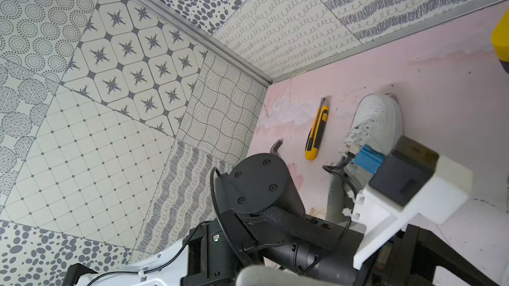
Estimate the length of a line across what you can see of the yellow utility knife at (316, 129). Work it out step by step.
Real size ≈ 15.3 cm
Edges: (308, 159), (326, 99)
Size in the image = sqrt((326 - 308)^2 + (159 - 99)^2) = 63 px
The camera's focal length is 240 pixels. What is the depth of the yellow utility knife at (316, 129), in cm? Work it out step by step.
Depth = focal length * real size / size in the image = 240 * 15.3 / 63 = 58.3 cm
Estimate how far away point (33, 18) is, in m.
0.62
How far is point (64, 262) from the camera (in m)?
0.68
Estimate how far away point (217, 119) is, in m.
0.88
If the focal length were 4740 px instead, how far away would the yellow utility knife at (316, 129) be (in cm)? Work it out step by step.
Depth = focal length * real size / size in the image = 4740 * 15.3 / 63 = 1151.1 cm
